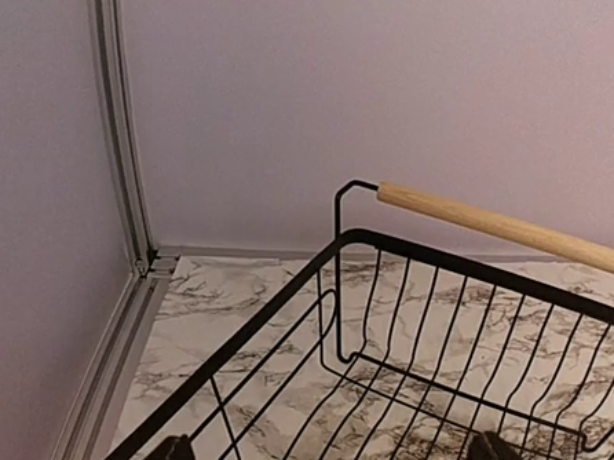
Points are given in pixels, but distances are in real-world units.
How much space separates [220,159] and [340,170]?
0.506 ft

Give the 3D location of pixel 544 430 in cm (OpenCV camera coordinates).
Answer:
(23.4, 20.1, 39.2)

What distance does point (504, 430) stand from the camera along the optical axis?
39.9 cm

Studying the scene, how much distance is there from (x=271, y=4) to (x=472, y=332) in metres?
0.444

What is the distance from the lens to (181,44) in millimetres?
514

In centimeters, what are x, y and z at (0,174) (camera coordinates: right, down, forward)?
(-27.1, -4.7, 34.9)

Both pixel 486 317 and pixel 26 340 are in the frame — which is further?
pixel 486 317

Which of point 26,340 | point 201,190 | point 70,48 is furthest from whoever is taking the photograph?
point 201,190

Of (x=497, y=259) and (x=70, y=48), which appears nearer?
(x=70, y=48)

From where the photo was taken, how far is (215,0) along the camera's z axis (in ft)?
1.596

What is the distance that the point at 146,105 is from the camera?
55.5 centimetres

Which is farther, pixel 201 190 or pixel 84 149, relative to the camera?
pixel 201 190

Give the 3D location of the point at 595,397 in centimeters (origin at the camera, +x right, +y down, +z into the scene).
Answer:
(31.2, 18.5, 41.8)

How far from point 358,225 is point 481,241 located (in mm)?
181

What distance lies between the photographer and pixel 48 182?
0.434 metres

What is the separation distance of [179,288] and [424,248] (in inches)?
12.93

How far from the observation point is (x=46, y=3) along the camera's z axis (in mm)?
384

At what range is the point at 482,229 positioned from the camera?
1.136 ft

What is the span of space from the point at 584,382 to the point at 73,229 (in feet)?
1.959

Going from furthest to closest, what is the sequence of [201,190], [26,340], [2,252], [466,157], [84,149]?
[201,190], [466,157], [84,149], [26,340], [2,252]

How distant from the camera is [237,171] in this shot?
59.5cm

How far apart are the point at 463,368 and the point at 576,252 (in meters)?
0.206

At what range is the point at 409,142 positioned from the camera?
0.561 metres
